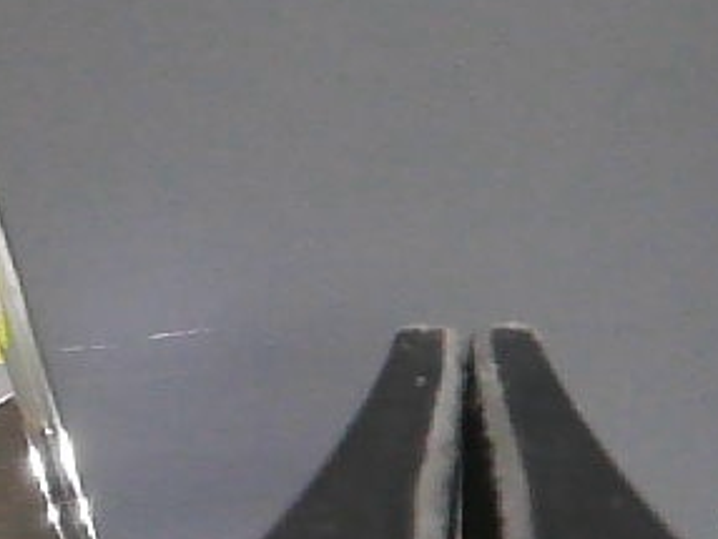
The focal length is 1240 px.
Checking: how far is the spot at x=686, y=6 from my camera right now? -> 521mm.
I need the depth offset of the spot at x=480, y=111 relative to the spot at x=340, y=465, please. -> 464mm.
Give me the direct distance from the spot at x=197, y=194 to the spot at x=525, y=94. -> 159mm.
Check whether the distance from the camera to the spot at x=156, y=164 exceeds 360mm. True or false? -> True.
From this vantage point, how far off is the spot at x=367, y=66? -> 539mm.
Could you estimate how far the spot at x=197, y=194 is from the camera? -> 581mm.
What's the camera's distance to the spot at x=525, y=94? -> 549mm.
